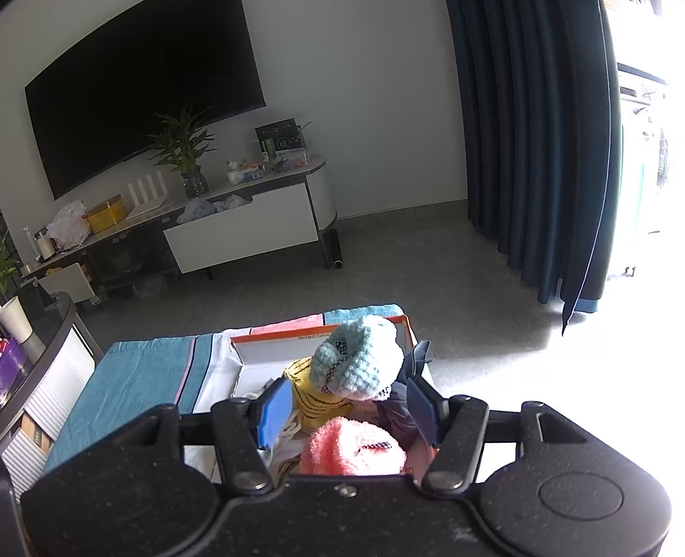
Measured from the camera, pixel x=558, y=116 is 0.69 m away.
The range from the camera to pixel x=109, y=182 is 1.46 m.
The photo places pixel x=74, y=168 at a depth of 1.36 m.
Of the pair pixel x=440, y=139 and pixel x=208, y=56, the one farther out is pixel x=440, y=139.
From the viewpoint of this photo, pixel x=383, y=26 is 1.21 m away.
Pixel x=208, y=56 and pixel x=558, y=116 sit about 1.39 m from each other.
